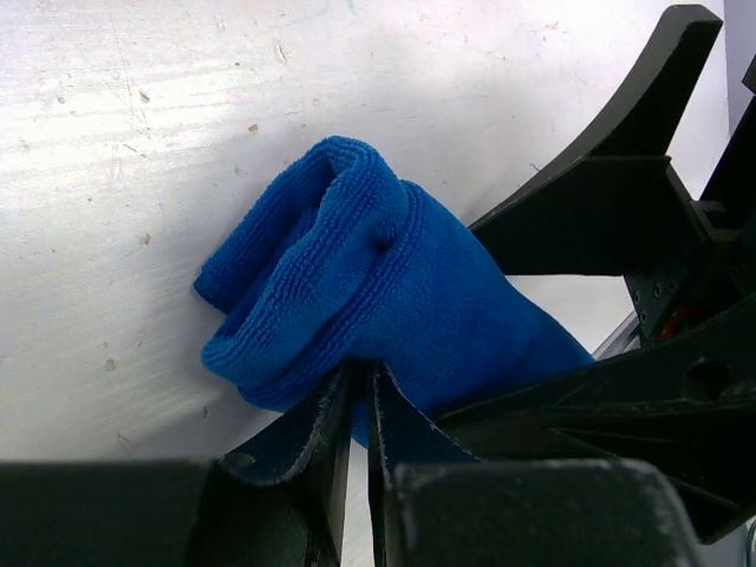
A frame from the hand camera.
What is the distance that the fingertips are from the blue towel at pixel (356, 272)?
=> 4 cm
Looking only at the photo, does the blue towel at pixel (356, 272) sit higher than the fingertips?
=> yes
